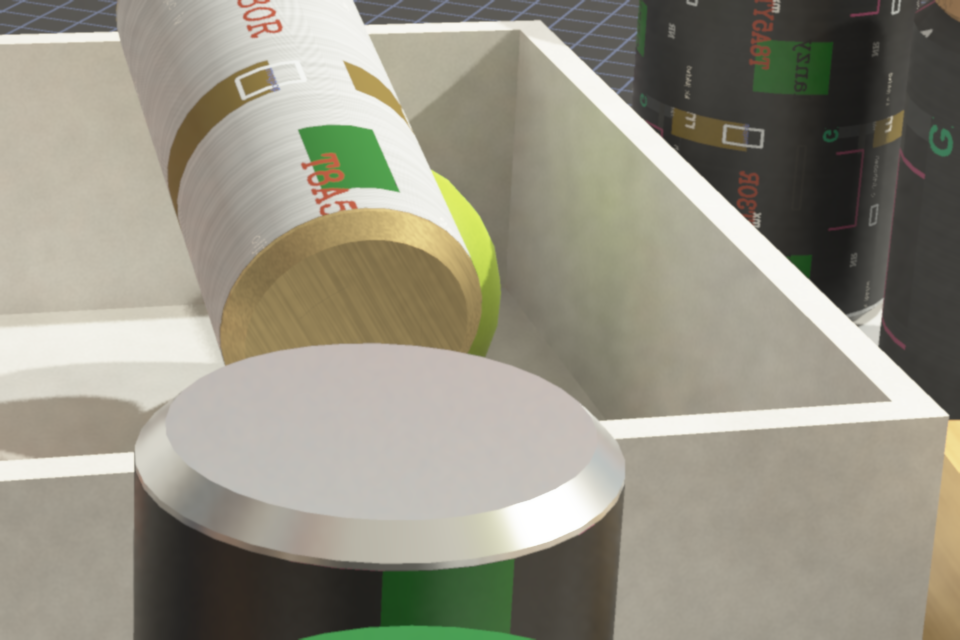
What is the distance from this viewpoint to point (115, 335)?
71.7 centimetres

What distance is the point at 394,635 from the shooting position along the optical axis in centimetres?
30.7

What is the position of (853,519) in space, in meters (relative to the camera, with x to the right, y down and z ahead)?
(0.068, 0.036, 0.515)

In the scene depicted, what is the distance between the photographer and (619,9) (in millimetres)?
1041

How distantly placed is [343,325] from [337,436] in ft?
0.588

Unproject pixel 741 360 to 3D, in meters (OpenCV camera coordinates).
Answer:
(0.055, 0.008, 0.591)

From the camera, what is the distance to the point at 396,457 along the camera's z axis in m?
0.371

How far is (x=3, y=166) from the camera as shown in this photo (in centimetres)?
71.1

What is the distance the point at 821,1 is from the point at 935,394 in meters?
0.105

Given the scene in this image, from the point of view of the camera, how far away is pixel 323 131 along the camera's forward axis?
566 mm

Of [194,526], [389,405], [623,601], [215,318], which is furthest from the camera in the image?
[215,318]

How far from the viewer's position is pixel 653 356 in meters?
0.646

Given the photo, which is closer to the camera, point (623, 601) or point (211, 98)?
point (623, 601)

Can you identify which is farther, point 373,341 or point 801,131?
point 801,131

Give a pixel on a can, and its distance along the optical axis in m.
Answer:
(296, 178), 0.555 m

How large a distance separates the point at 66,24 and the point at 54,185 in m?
0.281

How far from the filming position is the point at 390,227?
0.546m

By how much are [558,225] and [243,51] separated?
0.463 feet
